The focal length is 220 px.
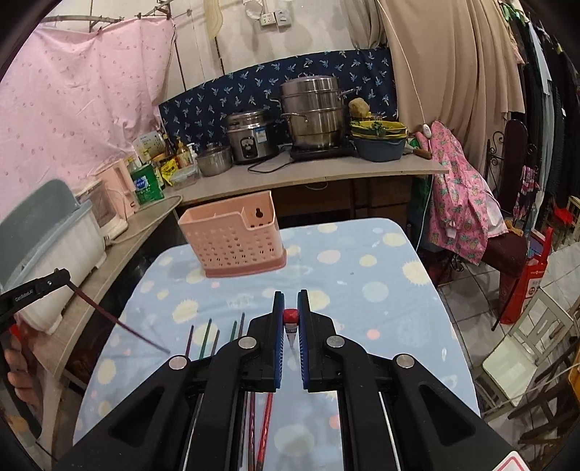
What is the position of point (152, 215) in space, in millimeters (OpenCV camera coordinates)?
(-517, -106, 715)

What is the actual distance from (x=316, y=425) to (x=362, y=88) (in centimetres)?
135.5

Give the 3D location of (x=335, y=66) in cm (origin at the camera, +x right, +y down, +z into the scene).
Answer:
(24.3, -97.1, 93.1)

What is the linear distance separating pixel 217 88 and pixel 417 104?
1116 millimetres

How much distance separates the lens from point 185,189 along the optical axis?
95.6cm

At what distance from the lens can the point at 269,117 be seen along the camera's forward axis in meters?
1.00

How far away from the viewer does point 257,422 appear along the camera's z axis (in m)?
0.22

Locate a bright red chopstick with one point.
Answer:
[290,316]

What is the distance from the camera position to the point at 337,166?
81.6 cm

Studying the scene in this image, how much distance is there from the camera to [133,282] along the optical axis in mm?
685

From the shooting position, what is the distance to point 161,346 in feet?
1.10

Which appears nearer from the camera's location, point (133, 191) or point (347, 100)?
point (133, 191)

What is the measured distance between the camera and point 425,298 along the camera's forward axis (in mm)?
321

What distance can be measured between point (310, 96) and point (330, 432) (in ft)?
3.25

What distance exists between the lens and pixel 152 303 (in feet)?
1.42

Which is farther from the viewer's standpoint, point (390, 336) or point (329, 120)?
point (329, 120)

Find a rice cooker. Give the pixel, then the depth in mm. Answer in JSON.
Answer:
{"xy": [250, 136], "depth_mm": 959}

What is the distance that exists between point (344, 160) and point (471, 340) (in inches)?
44.76

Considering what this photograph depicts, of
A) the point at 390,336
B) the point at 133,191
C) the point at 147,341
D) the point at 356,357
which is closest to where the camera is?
the point at 356,357

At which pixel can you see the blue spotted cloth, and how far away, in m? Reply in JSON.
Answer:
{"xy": [362, 275], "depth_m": 0.396}
